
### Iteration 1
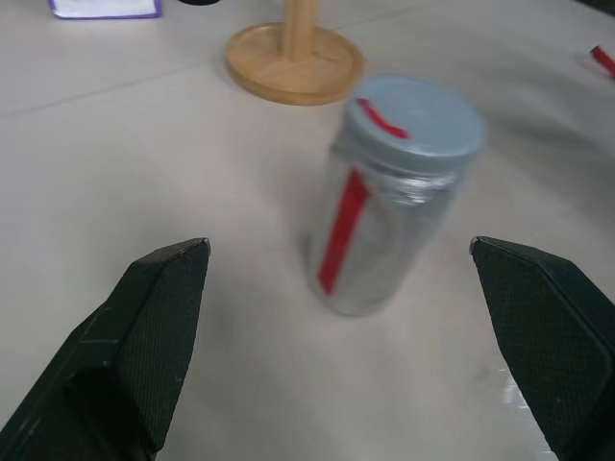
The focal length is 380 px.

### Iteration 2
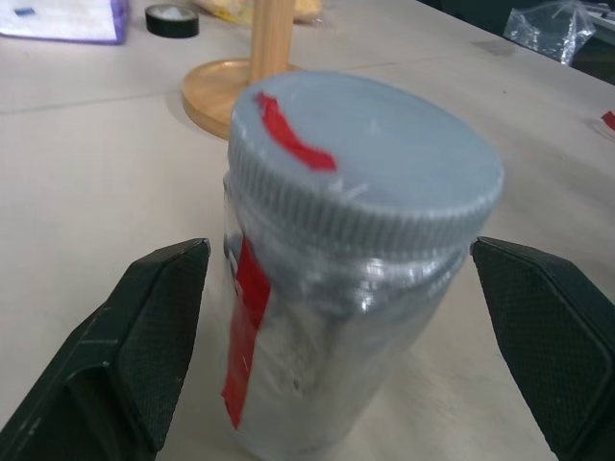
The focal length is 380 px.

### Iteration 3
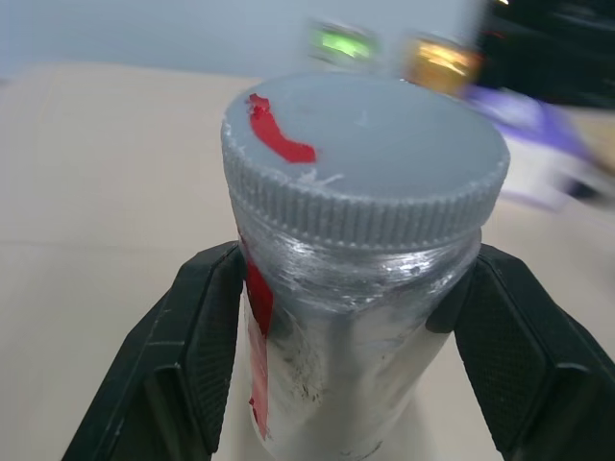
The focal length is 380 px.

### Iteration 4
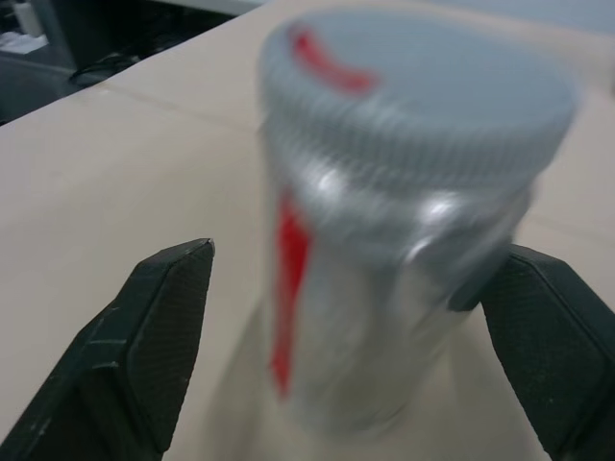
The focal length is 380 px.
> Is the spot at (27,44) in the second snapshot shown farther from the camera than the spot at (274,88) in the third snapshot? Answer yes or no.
Yes
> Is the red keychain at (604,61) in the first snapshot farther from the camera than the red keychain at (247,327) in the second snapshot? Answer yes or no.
Yes
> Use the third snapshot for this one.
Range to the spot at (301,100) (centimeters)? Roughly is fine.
8 centimeters
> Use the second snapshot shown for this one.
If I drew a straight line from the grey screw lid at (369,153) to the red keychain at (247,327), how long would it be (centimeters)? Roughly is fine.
5 centimeters
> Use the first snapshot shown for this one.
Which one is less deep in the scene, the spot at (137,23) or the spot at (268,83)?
The spot at (268,83)
